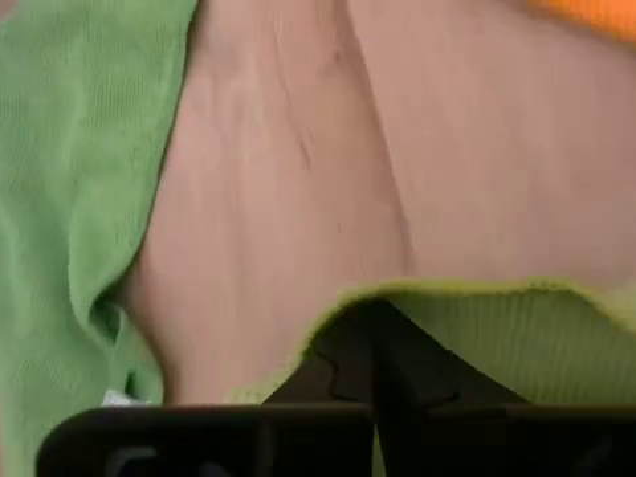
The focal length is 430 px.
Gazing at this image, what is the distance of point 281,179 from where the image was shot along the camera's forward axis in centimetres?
16.5

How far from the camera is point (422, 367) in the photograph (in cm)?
7.0

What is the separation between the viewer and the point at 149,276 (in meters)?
0.205

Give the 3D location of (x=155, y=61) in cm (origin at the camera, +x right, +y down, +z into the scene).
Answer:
(-7.5, -8.2, 20.2)

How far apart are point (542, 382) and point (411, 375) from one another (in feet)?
0.203

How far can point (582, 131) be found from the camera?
11.1 centimetres

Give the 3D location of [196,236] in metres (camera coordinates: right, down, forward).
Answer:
(-0.052, -0.001, 0.189)

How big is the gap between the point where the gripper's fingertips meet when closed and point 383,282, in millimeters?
31

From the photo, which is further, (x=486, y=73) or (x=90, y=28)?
(x=90, y=28)

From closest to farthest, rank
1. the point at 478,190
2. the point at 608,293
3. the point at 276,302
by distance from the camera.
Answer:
the point at 608,293
the point at 478,190
the point at 276,302

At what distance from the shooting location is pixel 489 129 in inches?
4.88

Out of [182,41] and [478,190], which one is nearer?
[478,190]

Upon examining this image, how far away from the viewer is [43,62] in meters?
0.223

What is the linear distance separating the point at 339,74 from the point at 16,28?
7.12 inches

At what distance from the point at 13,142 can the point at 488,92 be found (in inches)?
9.52

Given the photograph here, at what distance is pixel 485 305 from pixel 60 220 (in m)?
0.212

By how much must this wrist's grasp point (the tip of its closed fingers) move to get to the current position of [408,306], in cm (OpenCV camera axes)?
(1.2, 0.1, 1.6)

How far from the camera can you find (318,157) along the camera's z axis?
0.514 ft

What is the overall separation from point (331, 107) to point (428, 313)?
0.080 meters

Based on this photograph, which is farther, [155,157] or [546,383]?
[155,157]

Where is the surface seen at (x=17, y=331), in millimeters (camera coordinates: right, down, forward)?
(-143, 45, 211)

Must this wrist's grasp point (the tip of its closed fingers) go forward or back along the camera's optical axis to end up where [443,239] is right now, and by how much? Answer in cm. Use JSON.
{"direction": "forward", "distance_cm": 2.1}

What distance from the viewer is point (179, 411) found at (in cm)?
3.7

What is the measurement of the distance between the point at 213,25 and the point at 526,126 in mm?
143

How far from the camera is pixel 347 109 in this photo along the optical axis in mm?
152

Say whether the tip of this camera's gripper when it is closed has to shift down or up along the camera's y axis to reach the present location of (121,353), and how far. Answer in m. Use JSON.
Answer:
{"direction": "down", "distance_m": 0.030}

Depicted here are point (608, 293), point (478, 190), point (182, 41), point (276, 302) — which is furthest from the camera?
point (182, 41)
